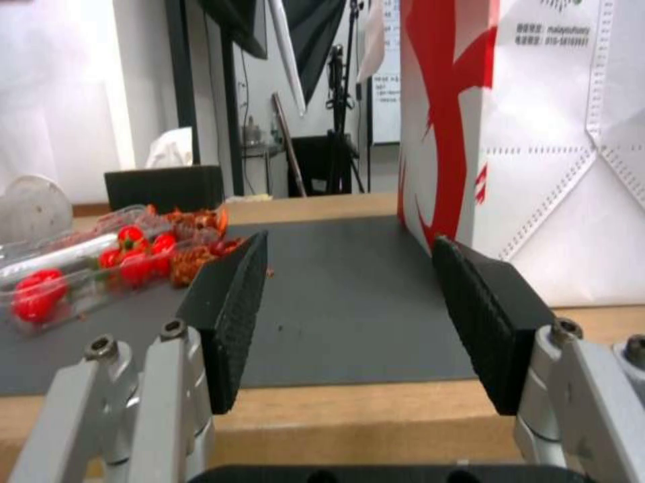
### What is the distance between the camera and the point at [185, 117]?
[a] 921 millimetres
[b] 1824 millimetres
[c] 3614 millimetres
[a] 921 millimetres

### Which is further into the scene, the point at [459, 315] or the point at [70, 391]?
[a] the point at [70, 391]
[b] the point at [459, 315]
[b] the point at [459, 315]

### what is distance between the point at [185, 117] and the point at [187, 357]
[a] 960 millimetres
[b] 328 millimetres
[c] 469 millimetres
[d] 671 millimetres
[a] 960 millimetres

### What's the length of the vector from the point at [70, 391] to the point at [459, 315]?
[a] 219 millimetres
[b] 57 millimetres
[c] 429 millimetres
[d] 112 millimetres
[d] 112 millimetres

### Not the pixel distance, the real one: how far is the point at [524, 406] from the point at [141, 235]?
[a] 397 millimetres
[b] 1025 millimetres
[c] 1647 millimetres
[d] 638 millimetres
[a] 397 millimetres

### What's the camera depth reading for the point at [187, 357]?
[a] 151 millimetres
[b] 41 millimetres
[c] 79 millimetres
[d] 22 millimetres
[c] 79 millimetres

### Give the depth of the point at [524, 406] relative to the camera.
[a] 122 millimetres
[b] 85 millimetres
[b] 85 millimetres

